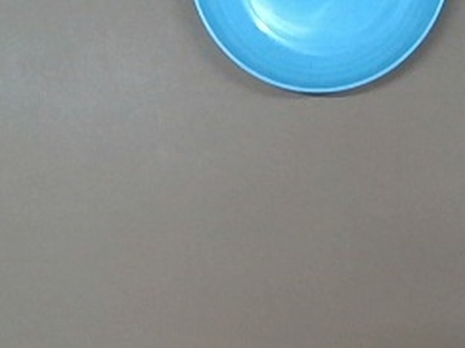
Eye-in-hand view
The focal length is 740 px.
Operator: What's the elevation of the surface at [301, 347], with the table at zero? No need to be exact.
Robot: 0 centimetres.
